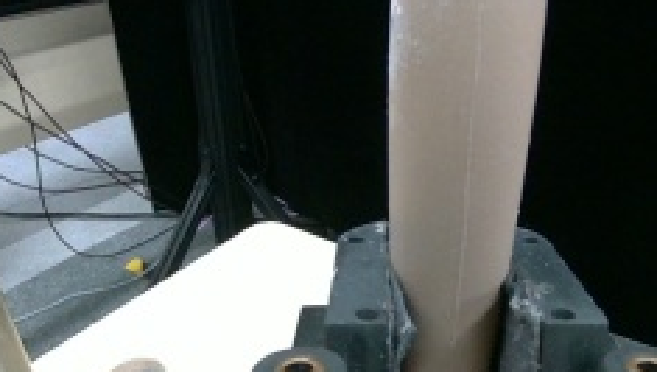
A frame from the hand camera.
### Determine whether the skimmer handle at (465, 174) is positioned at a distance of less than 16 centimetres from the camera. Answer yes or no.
yes

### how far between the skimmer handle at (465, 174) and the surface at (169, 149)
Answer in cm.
144.8 centimetres

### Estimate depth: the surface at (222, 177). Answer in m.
1.454 metres

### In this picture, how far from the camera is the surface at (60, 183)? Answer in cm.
198.0 centimetres

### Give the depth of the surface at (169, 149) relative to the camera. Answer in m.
1.471 metres

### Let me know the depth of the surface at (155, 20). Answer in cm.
131.2 centimetres

